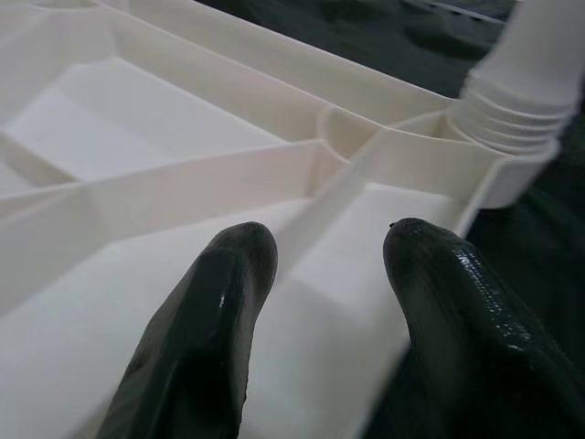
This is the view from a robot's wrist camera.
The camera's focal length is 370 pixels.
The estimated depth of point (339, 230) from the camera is 16.8 centimeters.
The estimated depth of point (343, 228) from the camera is 16.9 centimeters.
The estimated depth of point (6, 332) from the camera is 12.1 centimeters.
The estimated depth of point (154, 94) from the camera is 23.8 centimeters.
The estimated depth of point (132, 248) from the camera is 15.1 centimeters.
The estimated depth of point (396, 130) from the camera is 19.1 centimeters.
